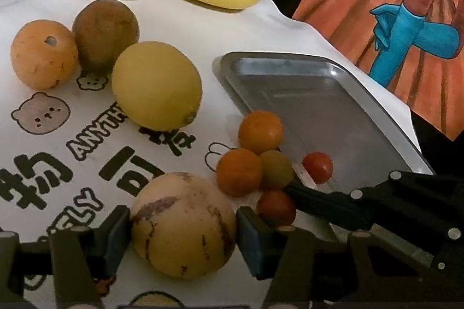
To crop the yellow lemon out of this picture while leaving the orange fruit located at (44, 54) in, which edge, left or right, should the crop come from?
right
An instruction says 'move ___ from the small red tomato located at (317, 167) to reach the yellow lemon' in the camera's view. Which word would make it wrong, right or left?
right
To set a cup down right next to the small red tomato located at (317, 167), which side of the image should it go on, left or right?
right
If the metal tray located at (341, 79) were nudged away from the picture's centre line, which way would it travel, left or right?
right
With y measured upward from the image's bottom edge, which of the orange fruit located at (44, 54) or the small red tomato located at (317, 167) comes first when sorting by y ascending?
the small red tomato
